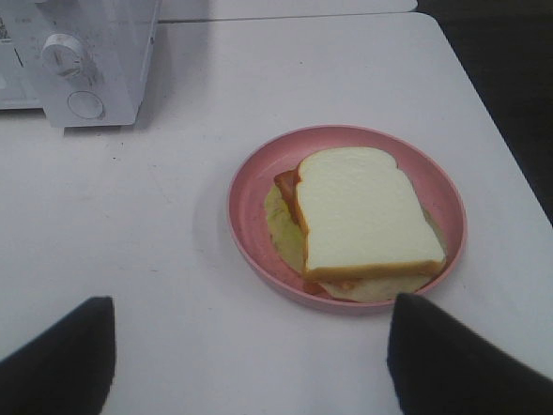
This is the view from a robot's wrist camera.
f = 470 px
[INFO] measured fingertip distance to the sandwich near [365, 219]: 282 millimetres
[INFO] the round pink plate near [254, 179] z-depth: 467 millimetres
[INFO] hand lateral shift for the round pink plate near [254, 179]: 10 millimetres to the right
